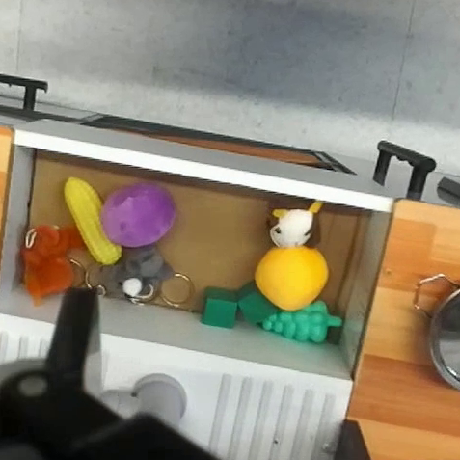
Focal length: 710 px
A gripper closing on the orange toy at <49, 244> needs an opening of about 4.5 centimetres.
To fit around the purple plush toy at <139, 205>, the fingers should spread 6.7 centimetres.
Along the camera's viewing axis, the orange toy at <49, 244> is 65.8 centimetres out.
